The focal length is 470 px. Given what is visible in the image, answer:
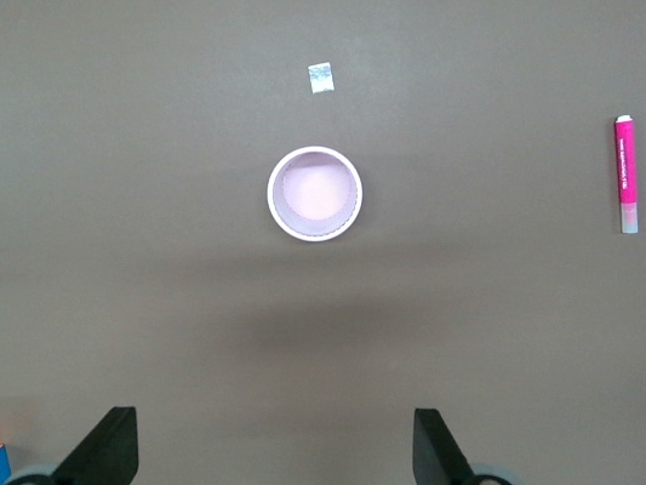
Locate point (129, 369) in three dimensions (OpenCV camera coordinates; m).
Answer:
(-0.243, 0.159, 0.578)

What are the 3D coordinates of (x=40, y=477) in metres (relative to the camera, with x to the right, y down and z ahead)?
(-0.065, 0.054, 0.106)

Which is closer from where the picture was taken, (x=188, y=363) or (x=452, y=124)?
(x=452, y=124)

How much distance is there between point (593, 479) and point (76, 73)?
2.618 feet

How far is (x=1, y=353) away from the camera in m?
0.573

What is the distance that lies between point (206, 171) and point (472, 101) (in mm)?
306

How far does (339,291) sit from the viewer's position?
0.561 m

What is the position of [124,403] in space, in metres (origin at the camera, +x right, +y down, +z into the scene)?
(-0.254, 0.205, 0.587)

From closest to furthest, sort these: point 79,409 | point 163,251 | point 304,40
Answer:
point 304,40, point 163,251, point 79,409

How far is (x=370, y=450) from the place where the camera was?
600 millimetres

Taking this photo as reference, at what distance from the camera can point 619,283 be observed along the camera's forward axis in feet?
1.842

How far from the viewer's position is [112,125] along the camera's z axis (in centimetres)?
52.1

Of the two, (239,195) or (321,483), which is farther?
(321,483)

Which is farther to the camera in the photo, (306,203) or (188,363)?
(188,363)

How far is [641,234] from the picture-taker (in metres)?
0.551

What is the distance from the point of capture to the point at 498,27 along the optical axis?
50.6cm

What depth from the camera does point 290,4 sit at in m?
0.499

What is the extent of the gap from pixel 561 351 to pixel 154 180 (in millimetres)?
526

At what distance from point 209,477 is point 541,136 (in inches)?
22.99

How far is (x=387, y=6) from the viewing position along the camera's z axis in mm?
500

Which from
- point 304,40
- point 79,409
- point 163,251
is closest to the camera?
point 304,40

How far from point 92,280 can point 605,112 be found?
0.620 m

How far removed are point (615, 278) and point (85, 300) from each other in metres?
0.634
